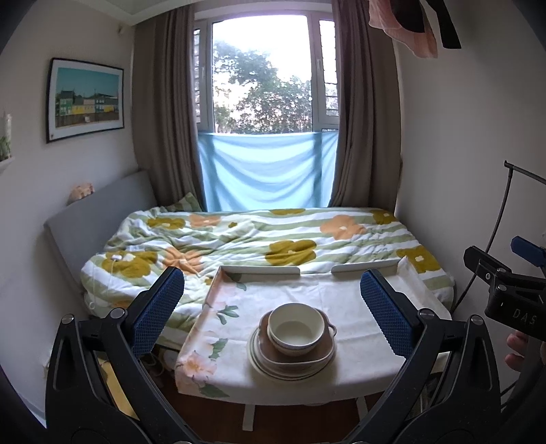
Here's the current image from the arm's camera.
1. Is the surface at column 432, row 86 nearer to the camera than the surface at column 346, row 366, or the other way round?
surface at column 346, row 366
2. Q: distance between the surface at column 207, row 140 and the surface at column 182, row 313? (Unit: centimeters)
141.6
3. Find the depth of the surface at column 182, row 313. (Unit: centimeters)
71.5
4. Measured from the camera, is the surface at column 220, row 177 farther than the surface at column 265, row 266?
Yes
5. How far apart, point to point, are the surface at column 185, row 105 and the surface at column 265, row 266? (Unit: centimeters)
145.2
